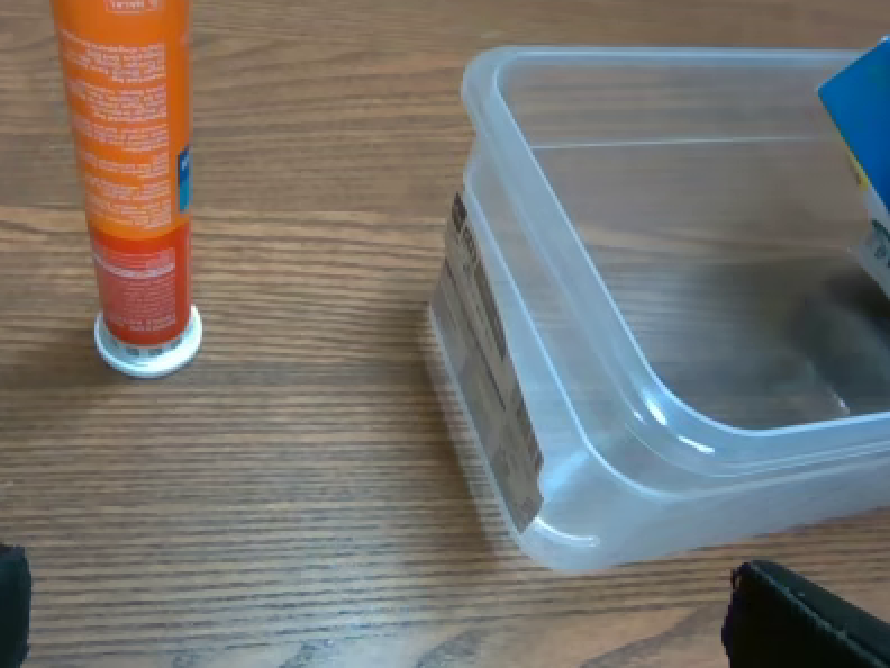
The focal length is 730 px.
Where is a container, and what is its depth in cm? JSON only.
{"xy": [780, 403], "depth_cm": 27.7}
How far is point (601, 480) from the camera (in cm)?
17.7
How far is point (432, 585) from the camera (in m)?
0.212
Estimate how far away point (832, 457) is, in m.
0.158
